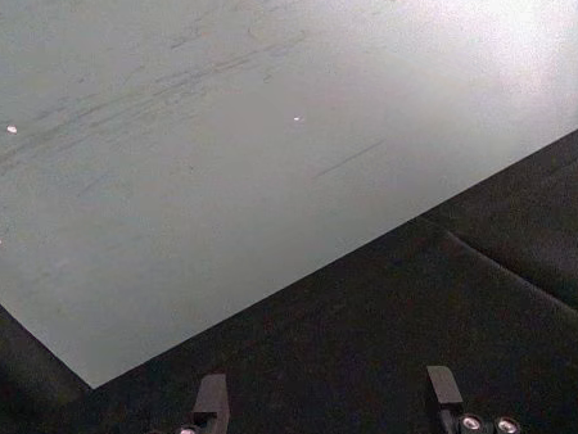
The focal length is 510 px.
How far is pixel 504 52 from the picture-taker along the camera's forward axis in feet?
2.440

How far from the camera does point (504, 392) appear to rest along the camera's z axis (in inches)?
10.69

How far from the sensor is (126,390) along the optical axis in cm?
39.3

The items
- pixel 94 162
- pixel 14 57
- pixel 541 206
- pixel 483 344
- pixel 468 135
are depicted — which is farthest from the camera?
pixel 468 135

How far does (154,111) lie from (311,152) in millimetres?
217

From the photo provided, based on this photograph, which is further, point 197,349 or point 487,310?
point 197,349

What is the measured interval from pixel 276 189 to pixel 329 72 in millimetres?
176

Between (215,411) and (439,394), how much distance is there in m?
0.071

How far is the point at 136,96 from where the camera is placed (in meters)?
0.614

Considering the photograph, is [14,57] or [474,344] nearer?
[474,344]

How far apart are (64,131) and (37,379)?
11.19 inches

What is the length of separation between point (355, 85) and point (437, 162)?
19.0 cm

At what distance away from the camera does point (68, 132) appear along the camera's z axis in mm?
606

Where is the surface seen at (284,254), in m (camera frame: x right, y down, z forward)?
(-0.006, 0.055, 0.749)

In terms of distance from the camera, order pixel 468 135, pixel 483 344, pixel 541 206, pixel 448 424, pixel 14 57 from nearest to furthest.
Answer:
pixel 448 424, pixel 483 344, pixel 541 206, pixel 14 57, pixel 468 135

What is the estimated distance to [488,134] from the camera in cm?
78.8

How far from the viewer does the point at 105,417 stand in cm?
37.5

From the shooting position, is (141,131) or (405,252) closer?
(405,252)

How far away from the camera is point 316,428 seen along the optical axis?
30.0 centimetres

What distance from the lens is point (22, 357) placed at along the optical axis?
57.3 cm

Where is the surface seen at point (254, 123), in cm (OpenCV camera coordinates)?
(-4.5, -12.4, 66.8)

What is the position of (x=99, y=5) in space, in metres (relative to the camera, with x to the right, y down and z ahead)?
(-0.216, -0.241, 0.569)

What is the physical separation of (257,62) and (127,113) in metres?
0.174
